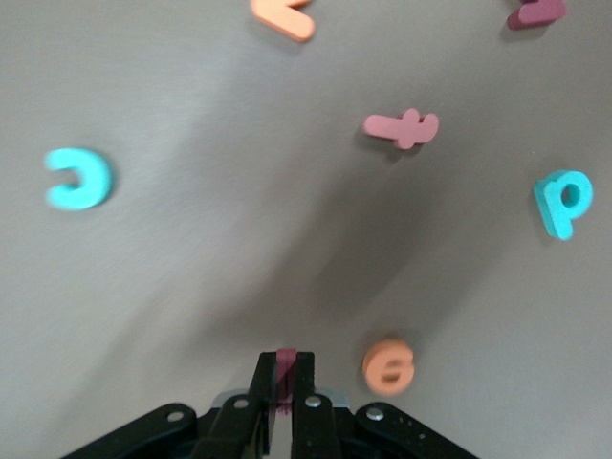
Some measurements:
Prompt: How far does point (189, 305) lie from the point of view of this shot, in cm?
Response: Approximately 17.2 centimetres.

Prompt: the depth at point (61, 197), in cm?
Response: Approximately 14.9 centimetres.

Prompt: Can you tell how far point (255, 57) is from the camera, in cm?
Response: Approximately 15.5 centimetres.

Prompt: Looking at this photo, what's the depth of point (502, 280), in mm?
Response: Approximately 192 millimetres.

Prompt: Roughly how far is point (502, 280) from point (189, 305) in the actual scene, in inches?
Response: Approximately 6.2 inches.

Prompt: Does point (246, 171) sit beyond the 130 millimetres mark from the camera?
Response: Yes.

